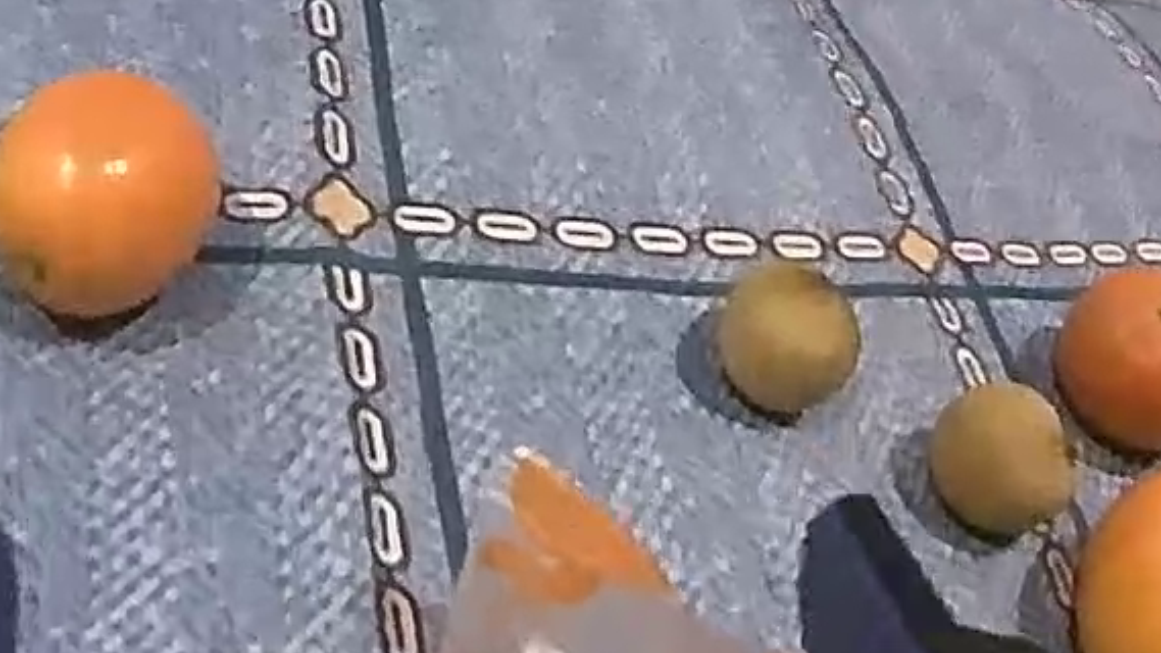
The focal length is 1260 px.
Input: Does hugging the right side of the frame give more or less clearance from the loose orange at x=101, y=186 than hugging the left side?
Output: More
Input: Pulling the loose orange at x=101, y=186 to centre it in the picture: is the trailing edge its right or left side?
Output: Left
